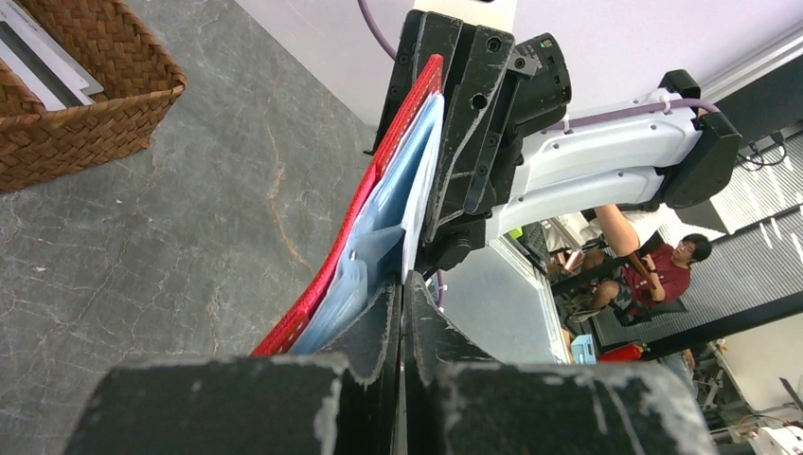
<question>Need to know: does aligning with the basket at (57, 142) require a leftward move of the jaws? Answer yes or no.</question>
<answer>yes</answer>
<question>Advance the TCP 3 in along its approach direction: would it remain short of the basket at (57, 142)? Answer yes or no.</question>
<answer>yes</answer>
